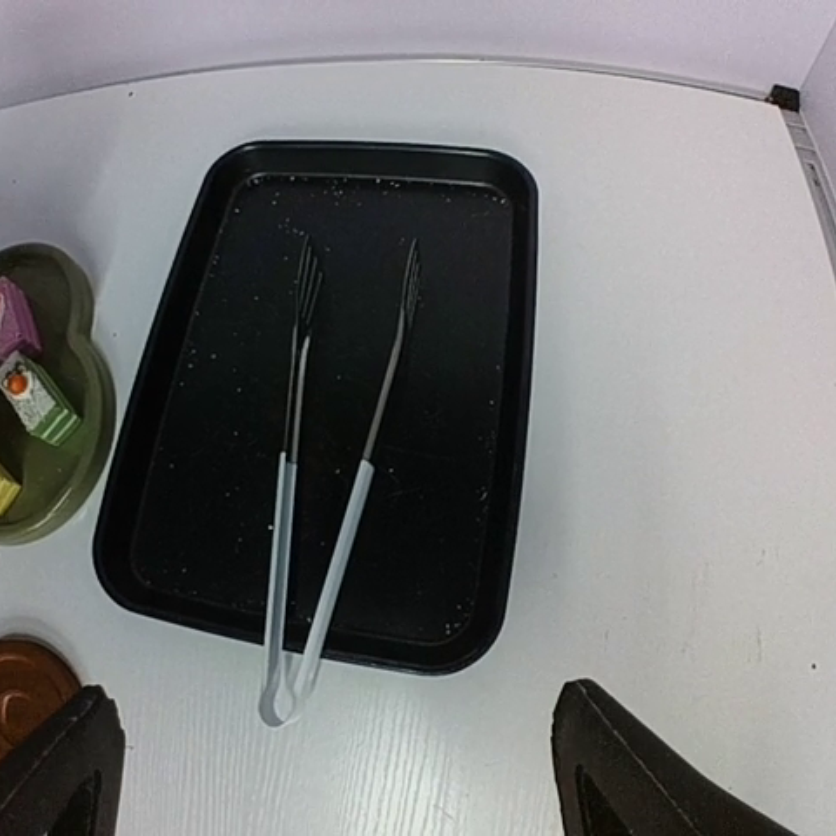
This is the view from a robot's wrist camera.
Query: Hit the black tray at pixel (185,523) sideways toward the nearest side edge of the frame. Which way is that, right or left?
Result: Left.
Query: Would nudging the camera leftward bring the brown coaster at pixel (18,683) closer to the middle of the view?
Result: Yes.
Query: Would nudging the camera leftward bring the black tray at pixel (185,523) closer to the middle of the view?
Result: Yes.
